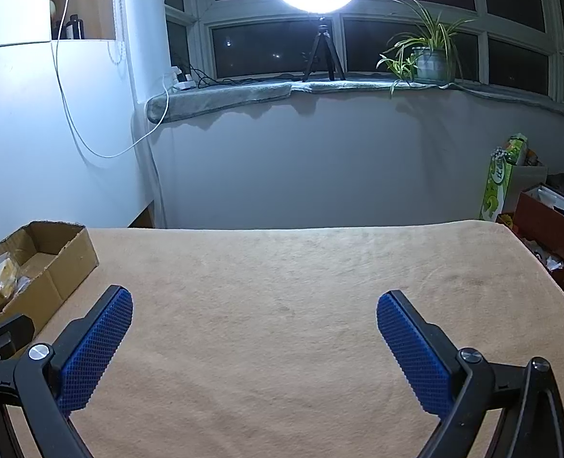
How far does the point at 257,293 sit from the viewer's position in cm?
33.6

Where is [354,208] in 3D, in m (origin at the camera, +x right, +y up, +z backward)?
(0.217, 0.060, -0.867)

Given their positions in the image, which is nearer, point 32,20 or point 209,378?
point 209,378

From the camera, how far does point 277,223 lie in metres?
0.906

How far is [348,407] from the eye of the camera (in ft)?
0.674

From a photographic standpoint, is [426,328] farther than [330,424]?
No

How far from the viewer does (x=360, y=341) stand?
267mm

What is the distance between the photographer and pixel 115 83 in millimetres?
640

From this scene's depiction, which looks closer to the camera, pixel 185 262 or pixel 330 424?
pixel 330 424

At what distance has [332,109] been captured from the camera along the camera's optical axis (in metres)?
0.740

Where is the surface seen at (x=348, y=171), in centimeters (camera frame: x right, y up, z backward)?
(19.0, 16.0, -81.6)

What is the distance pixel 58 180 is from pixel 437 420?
0.699 meters

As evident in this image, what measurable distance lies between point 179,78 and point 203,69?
413 mm

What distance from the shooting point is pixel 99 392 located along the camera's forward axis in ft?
0.675

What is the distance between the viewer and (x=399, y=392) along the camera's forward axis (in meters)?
0.210

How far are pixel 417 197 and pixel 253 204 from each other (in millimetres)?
507

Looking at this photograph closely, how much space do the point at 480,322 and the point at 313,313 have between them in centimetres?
18.9
